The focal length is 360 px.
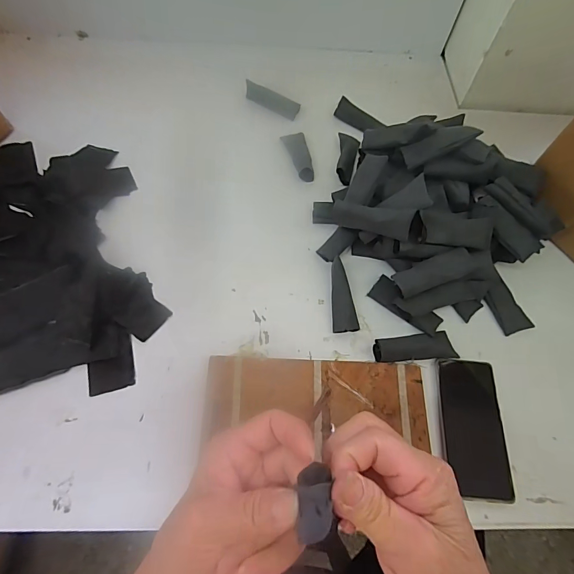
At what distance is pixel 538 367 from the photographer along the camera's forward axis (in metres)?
0.49

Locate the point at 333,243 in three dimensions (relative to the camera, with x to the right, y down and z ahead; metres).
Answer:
(0.069, -0.064, 0.541)

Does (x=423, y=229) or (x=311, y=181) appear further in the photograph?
(x=311, y=181)

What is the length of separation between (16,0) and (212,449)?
0.96 m

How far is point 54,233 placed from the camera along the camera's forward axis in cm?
51.6

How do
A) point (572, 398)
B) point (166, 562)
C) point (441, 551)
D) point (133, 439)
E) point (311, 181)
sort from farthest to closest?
point (311, 181) > point (572, 398) > point (133, 439) > point (166, 562) > point (441, 551)

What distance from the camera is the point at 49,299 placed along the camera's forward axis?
0.47m

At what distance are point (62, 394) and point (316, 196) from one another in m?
0.46

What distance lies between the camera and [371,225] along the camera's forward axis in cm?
48.7

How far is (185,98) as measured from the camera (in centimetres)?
71.2

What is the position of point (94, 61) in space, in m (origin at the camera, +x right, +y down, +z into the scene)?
(-0.400, -0.470, 0.756)

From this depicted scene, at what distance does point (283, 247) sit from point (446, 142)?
27.5 centimetres

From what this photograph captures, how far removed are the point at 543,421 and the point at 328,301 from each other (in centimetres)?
31.1

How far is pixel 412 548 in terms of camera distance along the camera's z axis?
16.9 cm

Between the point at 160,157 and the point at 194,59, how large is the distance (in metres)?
0.29

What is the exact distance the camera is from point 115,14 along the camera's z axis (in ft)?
2.53

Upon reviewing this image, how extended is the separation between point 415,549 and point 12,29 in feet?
3.50

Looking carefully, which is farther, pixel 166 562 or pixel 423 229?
pixel 423 229

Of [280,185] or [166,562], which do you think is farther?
[280,185]

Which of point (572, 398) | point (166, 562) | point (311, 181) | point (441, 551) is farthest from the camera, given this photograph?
point (311, 181)

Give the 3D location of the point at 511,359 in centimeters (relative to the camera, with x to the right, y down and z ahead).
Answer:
(30.3, 9.7, 49.0)

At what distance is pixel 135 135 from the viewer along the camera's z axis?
2.177 ft

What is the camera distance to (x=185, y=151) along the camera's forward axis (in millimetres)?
644
